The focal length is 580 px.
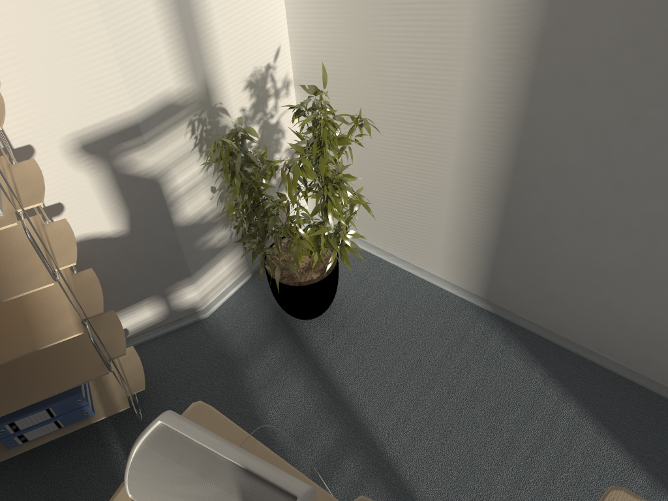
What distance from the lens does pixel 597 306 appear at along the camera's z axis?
2292mm

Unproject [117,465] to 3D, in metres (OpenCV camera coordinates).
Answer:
(-0.84, 0.84, 2.25)

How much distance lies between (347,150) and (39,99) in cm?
129

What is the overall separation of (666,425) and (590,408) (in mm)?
278

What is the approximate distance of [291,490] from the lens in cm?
127

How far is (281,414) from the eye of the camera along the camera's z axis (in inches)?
93.2

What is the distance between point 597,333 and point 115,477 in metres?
2.00

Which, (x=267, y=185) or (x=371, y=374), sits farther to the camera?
(x=371, y=374)

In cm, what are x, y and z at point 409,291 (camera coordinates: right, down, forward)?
(36, 20, 278)

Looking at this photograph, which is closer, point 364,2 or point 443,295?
point 364,2

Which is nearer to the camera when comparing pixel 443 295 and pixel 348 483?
pixel 348 483

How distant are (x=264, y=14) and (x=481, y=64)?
0.88 meters

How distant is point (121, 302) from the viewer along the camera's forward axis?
8.13 ft

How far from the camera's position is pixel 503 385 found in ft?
7.89

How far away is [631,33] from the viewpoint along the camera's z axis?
5.29 feet

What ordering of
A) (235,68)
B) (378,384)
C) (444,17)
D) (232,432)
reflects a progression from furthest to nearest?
(378,384), (235,68), (444,17), (232,432)

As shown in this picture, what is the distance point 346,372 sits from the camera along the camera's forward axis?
8.15ft

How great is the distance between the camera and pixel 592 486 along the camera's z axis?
2100mm

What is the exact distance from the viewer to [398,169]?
8.25ft

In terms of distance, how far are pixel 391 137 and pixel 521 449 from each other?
1.34 meters

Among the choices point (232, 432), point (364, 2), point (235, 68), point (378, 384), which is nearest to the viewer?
point (232, 432)

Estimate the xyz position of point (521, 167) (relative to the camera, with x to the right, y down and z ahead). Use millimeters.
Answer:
(684, -304, 2111)

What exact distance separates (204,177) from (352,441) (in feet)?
3.99
